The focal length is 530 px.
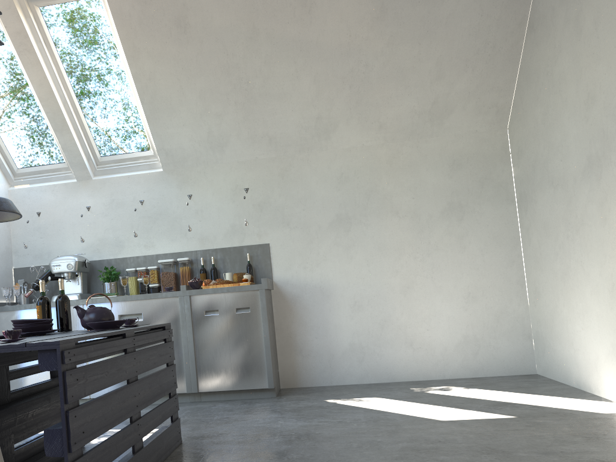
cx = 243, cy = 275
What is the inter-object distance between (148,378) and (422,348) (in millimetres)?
3132

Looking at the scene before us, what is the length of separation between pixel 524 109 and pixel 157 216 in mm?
3632

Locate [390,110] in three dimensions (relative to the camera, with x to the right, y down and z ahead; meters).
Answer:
(1.42, -1.57, 5.01)

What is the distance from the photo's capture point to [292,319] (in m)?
5.33

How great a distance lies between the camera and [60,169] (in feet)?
19.1

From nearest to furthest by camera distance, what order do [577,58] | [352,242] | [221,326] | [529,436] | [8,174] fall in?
[529,436], [577,58], [221,326], [352,242], [8,174]

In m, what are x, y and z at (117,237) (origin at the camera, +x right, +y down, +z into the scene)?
(-1.35, -0.41, 5.64)

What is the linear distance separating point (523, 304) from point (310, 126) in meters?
2.64

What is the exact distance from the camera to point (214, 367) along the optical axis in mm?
4876

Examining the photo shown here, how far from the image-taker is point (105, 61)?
16.3ft

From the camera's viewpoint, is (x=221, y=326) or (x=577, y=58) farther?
(x=221, y=326)

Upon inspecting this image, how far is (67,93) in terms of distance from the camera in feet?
17.0

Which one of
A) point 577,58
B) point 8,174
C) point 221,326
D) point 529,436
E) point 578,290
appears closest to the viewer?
point 529,436

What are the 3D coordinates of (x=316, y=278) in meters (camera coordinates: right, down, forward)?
(0.74, 0.02, 5.30)

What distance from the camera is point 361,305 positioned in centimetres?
522

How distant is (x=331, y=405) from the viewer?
428 centimetres

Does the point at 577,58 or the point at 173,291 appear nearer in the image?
the point at 577,58

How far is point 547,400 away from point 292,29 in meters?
3.57

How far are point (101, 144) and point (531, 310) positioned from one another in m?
4.59

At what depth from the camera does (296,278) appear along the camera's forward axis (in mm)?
5336

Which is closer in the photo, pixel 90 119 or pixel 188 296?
pixel 188 296

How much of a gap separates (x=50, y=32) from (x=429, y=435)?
4.58m

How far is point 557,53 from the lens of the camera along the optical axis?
13.0ft
